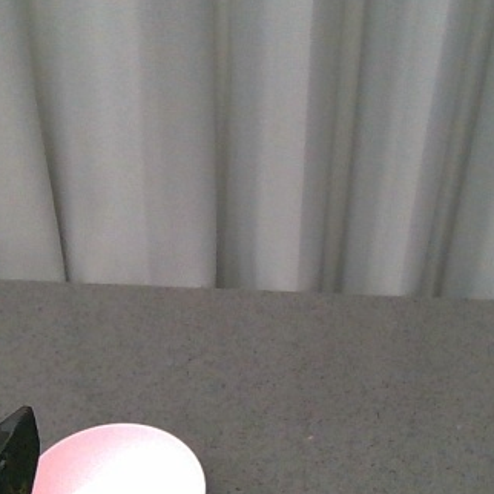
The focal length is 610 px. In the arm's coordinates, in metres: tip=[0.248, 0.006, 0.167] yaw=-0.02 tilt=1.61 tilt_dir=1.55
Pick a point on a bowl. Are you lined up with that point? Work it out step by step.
Bowl: at (118, 493)
Going straight down, the gripper lands: below the picture
Gap right in the picture ≈ -0.093 m
Gap up in the picture ≈ 0.244 m
Picture right, in the arm's axes = (cos(yaw), sin(yaw)) = (cos(-0.02), sin(-0.02)) = (1.000, -0.020)
Picture up, in the arm's axes = (-sin(yaw), cos(yaw)) = (0.020, 1.000)
Move = gap right * picture right + gap up * picture up = -0.093 * (1.000, -0.020) + 0.244 * (0.020, 1.000) = (-0.088, 0.246) m
New position = tip + move = (0.248, 0.006) + (-0.088, 0.246) = (0.160, 0.252) m
Distance to move = sqrt((-0.088)^2 + 0.246^2) = 0.261 m
Lined up (within 0.02 m)? 0.261 >= 0.02, so no
